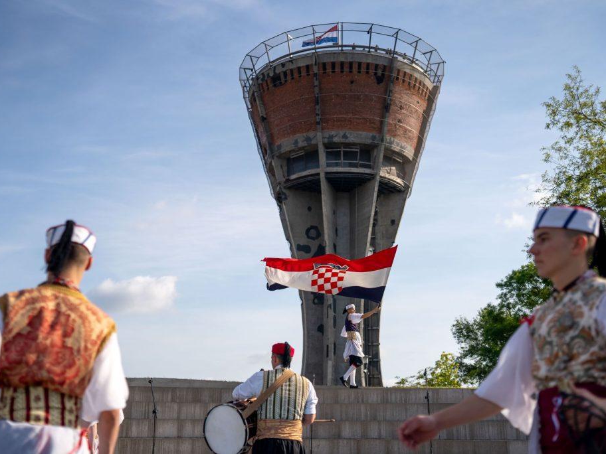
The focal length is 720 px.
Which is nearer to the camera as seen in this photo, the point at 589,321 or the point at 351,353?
the point at 589,321

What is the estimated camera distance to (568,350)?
3540 mm

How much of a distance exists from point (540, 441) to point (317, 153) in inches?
1296

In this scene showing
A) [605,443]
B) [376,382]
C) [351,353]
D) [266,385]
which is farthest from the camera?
[376,382]

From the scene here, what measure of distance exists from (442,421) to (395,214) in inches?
1320

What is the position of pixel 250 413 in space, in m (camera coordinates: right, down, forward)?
(-0.63, 2.24, 8.69)

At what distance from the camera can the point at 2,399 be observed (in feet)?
12.4

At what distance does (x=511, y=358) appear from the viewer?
388cm

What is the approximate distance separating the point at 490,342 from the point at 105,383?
46.9 m

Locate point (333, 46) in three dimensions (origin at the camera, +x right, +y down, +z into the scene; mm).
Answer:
(1503, -8963, 35943)

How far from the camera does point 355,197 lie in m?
37.4

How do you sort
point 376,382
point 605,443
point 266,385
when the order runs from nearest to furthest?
point 605,443 → point 266,385 → point 376,382

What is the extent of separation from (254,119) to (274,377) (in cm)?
3083

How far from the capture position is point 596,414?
3.33m

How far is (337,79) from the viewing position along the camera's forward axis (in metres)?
36.0

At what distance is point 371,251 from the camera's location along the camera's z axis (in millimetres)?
36513

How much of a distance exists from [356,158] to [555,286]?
32.3 meters

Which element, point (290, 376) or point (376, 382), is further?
point (376, 382)

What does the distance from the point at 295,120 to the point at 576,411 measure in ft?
110

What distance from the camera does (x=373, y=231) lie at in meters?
37.2

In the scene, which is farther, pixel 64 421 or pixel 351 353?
pixel 351 353

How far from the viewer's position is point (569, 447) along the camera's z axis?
345 centimetres

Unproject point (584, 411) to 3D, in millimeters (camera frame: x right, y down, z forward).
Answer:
(1309, 858, 3370)
